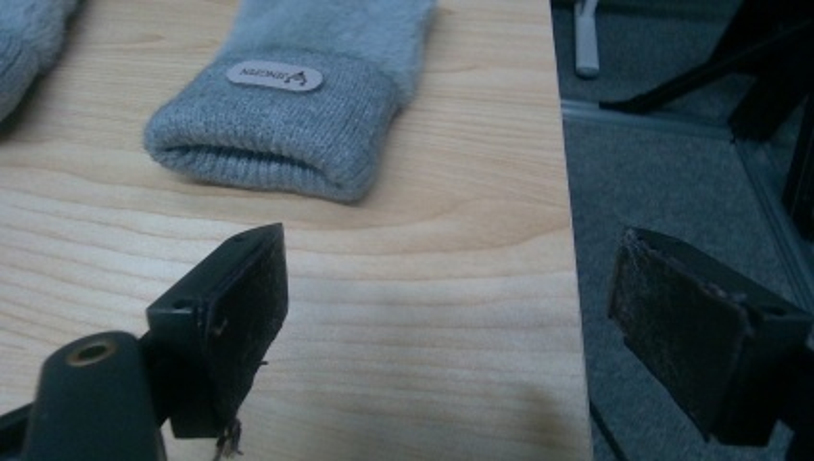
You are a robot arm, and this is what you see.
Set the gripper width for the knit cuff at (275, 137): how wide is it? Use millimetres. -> About 79 mm.
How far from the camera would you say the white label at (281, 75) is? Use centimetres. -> About 15.9 cm.
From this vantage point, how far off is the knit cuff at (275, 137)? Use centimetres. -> About 14.4 cm.
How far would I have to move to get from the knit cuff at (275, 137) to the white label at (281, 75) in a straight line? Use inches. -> About 1.2 in.
